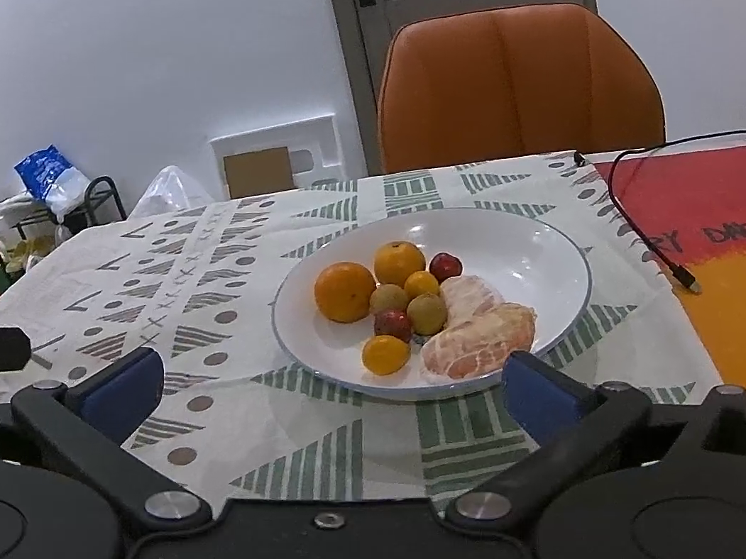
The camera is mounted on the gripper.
| the white plate @ [533, 264] distance from lens | 34.5 cm. |
| the red fruit @ [442, 264] → the white plate @ [533, 264] length | 6.6 cm. |
| grip width for the small orange fruit @ [343, 287] | 3.9 cm. |
